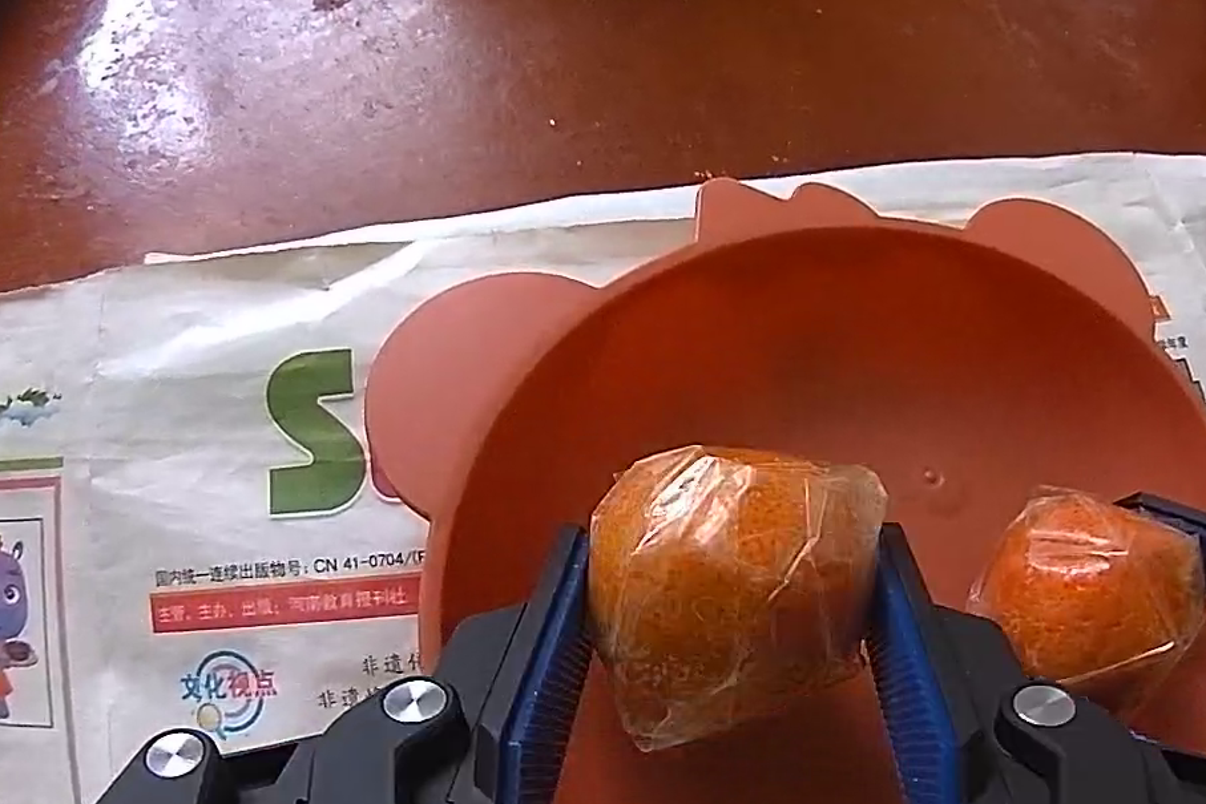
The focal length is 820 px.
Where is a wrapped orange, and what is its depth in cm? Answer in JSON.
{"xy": [726, 596], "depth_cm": 9.4}
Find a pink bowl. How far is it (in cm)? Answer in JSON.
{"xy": [859, 330], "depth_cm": 16.3}
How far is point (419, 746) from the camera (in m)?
0.072
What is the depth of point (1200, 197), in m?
0.223
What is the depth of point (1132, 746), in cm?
7.0
